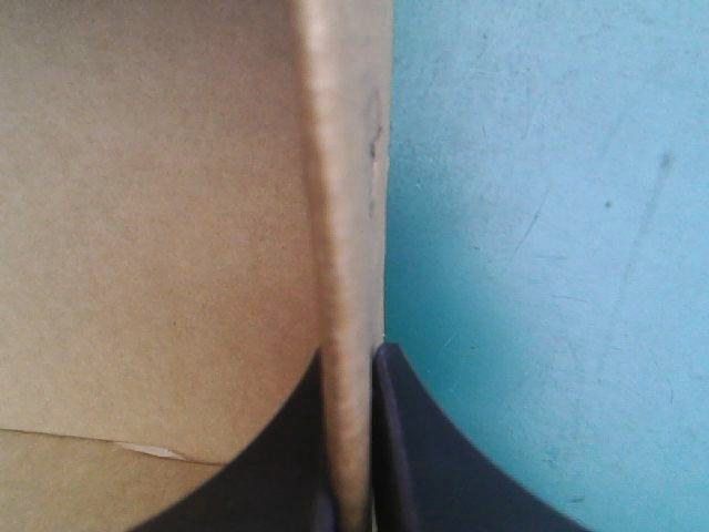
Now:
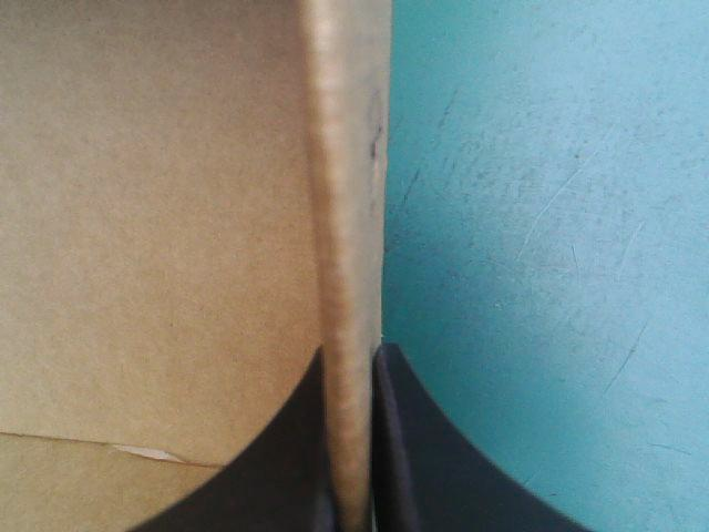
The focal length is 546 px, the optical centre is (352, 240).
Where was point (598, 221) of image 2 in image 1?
[507, 99]
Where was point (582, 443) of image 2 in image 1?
[494, 301]
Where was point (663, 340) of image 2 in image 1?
[563, 204]
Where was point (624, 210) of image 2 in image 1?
[530, 87]
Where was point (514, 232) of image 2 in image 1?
[431, 115]
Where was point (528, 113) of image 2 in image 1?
out of view
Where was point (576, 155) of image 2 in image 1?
[487, 38]
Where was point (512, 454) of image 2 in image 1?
[433, 317]
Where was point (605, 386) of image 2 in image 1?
[513, 248]
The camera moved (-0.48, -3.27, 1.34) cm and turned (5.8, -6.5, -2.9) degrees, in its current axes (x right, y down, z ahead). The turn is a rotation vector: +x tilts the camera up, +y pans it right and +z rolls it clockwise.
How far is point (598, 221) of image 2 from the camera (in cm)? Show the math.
In image 1: (507, 99)
Lens distortion: small
Corrected for the turn = (507, 99) rotated by (-5.8, 6.5, 2.9) degrees = (578, 162)
Shift in y = 162 - 221 = -59 px
Pixels from centre = 162 - 240 = -78 px
Depth = (focal length * move down - pixels from centre * move ahead) / shift = (546 * (-3.27) - (-78) * 1.34) / (-59) = (-1785.42 - (-104.52)) / (-59) = -1680.9 / (-59) = 28.5 cm
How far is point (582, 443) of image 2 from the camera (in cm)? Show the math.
In image 1: (494, 301)
Lens distortion: small
Corrected for the turn = (494, 301) rotated by (-5.8, 6.5, 2.9) degrees = (561, 370)
Shift in y = 370 - 443 = -73 px
Pixels from centre = 370 - 240 = 130 px
Depth = (focal length * move down - pixels from centre * move ahead) / shift = (546 * (-3.27) - 130 * 1.34) / (-73) = (-1785.42 - 174.2) / (-73) = -1959.62 / (-73) = 26.8 cm
